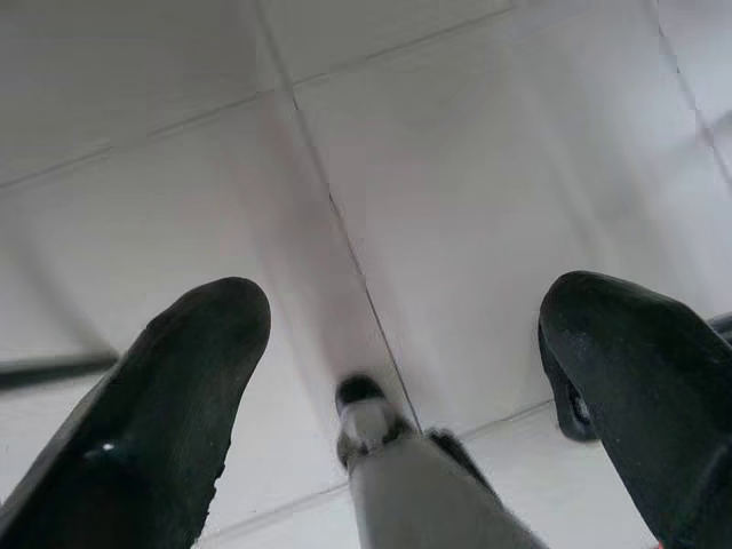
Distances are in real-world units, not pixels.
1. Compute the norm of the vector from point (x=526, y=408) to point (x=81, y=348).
Roughly 0.588 m
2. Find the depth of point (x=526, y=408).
Roughly 0.614 m
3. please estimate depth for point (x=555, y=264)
Roughly 0.643 m
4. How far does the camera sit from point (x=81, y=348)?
Roughly 0.600 m
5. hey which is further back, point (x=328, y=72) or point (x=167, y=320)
Point (x=328, y=72)
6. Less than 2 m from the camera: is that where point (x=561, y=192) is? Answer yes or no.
Yes
